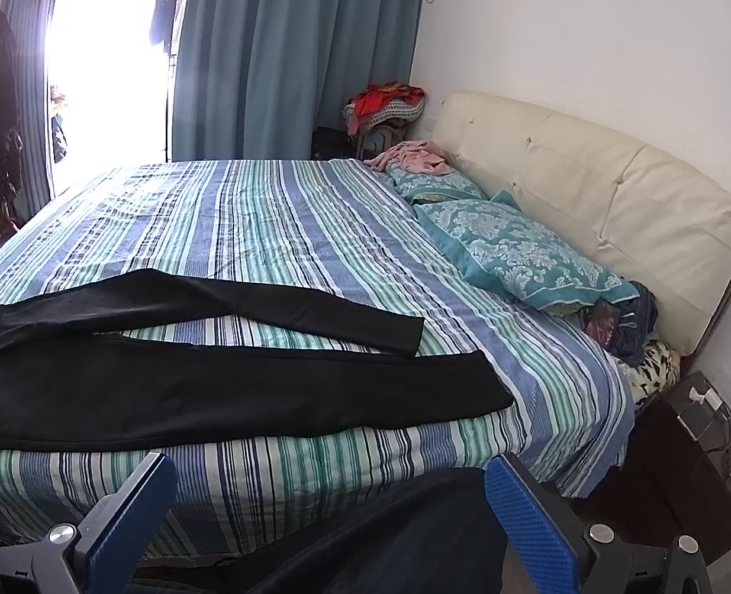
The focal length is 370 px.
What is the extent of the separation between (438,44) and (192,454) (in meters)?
2.634

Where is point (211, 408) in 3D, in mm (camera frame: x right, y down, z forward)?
(-183, 130, 391)

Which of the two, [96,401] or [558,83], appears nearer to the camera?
[96,401]

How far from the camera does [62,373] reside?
0.366 m

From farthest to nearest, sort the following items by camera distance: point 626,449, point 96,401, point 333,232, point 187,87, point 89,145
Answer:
1. point 89,145
2. point 187,87
3. point 333,232
4. point 626,449
5. point 96,401

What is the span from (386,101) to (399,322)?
7.059 ft

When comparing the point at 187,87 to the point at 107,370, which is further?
the point at 187,87

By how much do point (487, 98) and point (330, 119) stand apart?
1.411m

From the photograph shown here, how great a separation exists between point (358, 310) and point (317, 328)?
0.091 m

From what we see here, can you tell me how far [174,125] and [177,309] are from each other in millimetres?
2286

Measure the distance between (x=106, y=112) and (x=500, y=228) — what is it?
127.50 inches

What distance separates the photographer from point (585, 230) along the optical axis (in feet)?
3.232

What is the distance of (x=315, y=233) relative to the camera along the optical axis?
39.65 inches

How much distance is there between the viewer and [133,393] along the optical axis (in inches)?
14.71

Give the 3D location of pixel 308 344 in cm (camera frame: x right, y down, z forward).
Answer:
(-8.7, 7.2, 54.9)

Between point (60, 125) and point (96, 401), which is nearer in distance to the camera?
point (96, 401)

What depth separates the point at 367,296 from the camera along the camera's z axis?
0.743 metres

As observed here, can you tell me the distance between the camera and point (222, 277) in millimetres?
706

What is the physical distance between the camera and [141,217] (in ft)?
3.071

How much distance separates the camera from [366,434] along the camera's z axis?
0.428m

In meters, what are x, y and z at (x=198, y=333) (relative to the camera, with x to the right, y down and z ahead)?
(-0.251, 0.050, 0.510)

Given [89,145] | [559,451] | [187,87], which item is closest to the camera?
[559,451]

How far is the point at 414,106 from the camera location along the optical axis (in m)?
2.303
